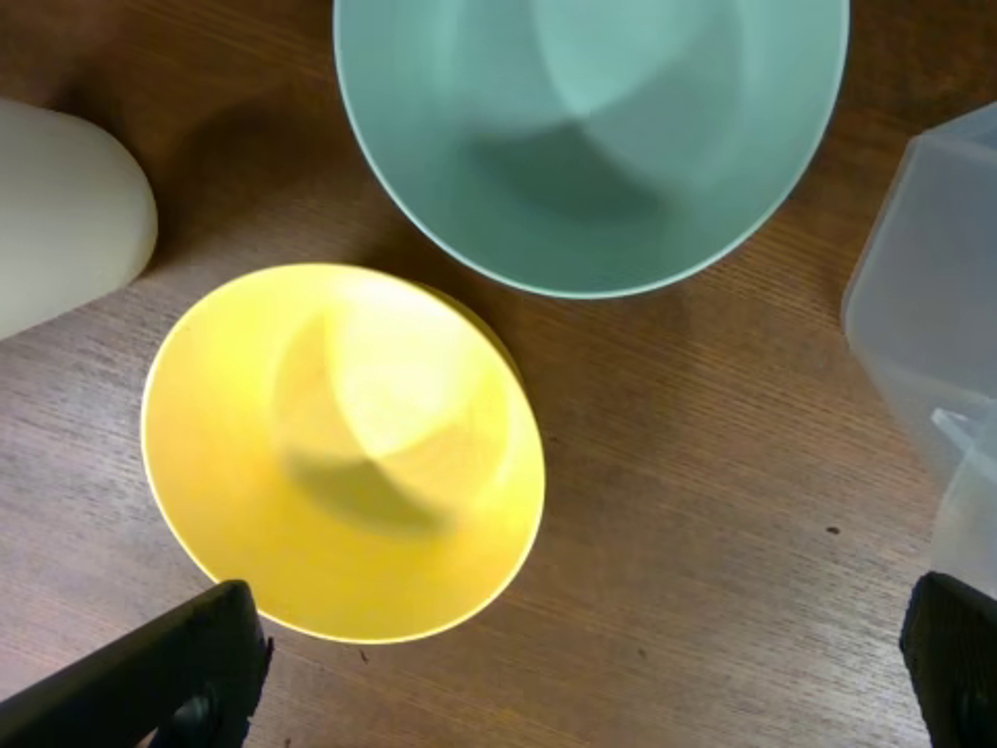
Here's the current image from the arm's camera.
Prompt: how much further does the gripper need to advance to be level with the green bowl at <593, 131>
Options: 63.2 cm | 30.4 cm | 14.7 cm
Response: 14.7 cm

Prompt: the move, not forward, that aims the claw at the green bowl at <593, 131>?
Options: 0.1 cm to the right / 4.8 cm down | 0.1 cm to the right / 4.8 cm up
Response: 0.1 cm to the right / 4.8 cm up

